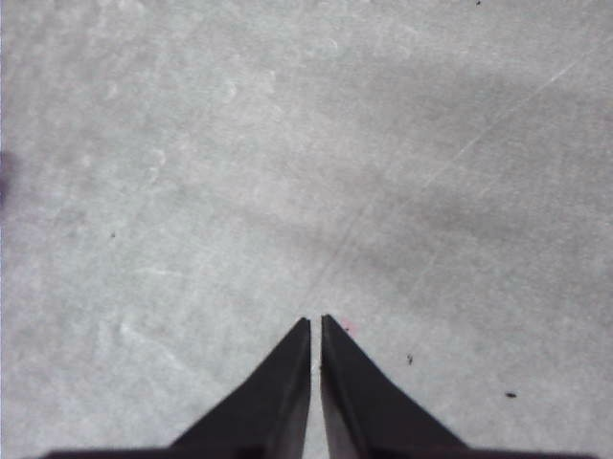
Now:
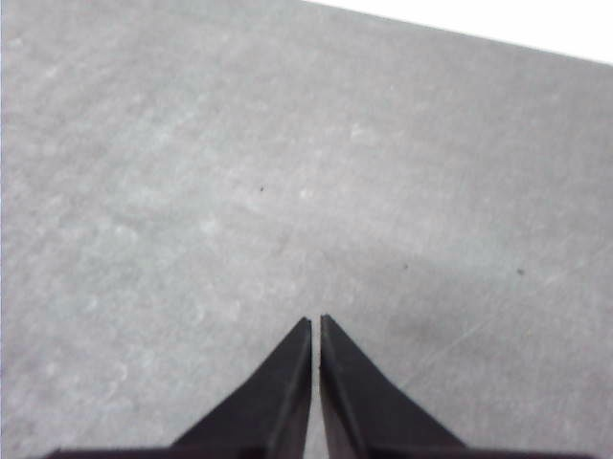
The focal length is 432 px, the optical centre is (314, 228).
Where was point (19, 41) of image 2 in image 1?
out of view
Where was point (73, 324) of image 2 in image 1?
[97, 114]
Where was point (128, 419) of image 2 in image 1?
[176, 202]
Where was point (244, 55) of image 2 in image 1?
out of view
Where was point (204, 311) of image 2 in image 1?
[235, 86]
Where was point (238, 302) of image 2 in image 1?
[272, 72]
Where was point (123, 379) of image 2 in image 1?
[162, 164]
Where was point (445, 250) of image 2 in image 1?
out of view
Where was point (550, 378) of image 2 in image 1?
out of view
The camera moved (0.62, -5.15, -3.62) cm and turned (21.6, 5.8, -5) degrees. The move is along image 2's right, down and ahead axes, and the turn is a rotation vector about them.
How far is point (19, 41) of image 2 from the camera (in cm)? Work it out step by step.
Match in image 1: out of view, so can't triangulate
Estimated depth ≈ 51.8 cm
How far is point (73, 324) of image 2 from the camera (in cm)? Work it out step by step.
Match in image 1: (97, 114)
Lens distortion: small
Without the rotation = (97, 114) rotated by (-21.6, -5.8, 5) degrees = (52, 257)
Shift in y = 257 − 324 = -67 px
Pixels from centre = 257 − 228 = 29 px
Depth = (focal length × move down − pixels from centre × move ahead) ÷ shift = (432 × (-5.15) − 29 × (-3.62)) ÷ (-67) = (-2224.8 − (-104.98)) ÷ (-67) = -2119.82 ÷ (-67) = 31.6 cm
